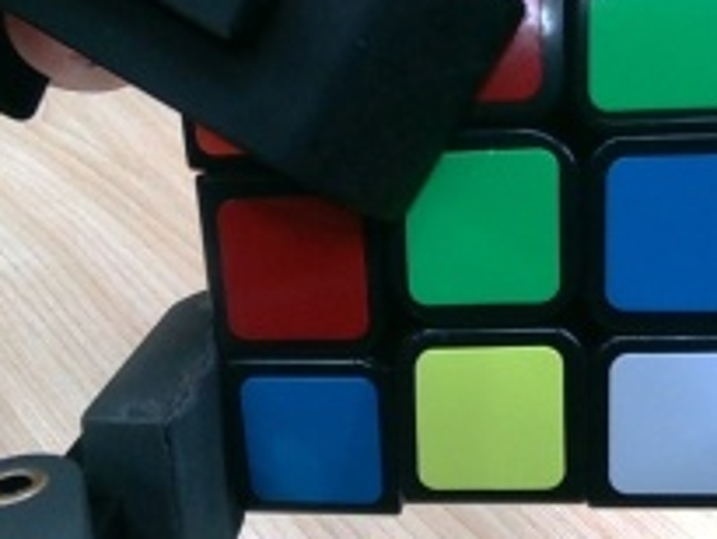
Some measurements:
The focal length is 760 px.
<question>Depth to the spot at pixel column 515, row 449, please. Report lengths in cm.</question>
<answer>7.5cm.</answer>
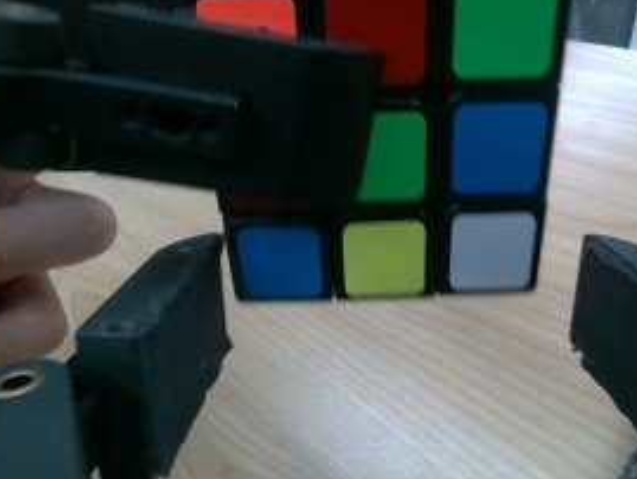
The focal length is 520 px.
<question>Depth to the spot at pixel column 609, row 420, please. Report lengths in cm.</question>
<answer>17.9cm.</answer>
